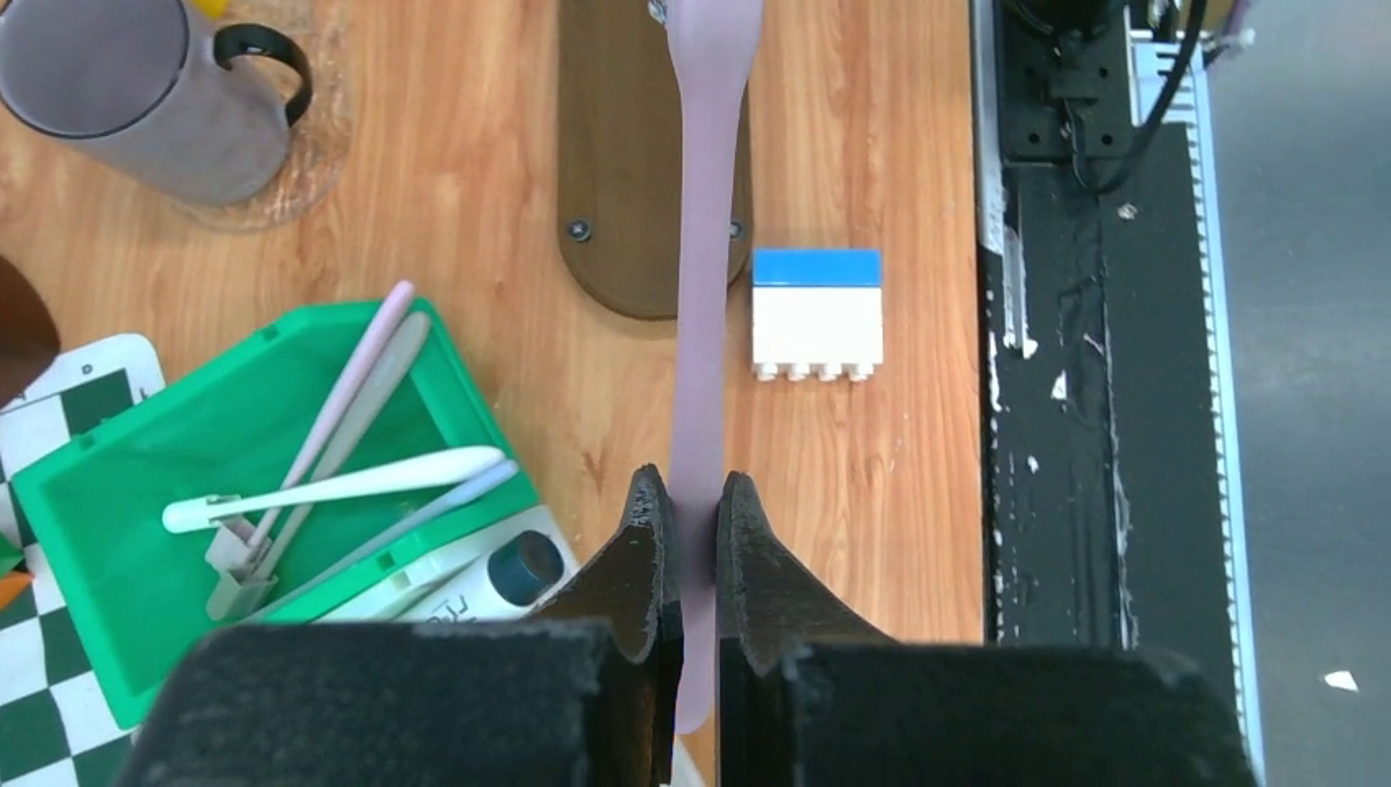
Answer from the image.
Looking at the blue-and-white block at <816, 312>, how wide is it?
Approx. 6.4 cm.

When you look at this photo, can you tell me which of the two, the lilac toothbrush at <704, 281> or the green bin at <100, 492>, is positioned farther away from the camera that took it?
The green bin.

I'm wondering how far the lilac toothbrush at <704, 281> is from the blue-and-white block at <816, 312>.
Approx. 26.1 cm.

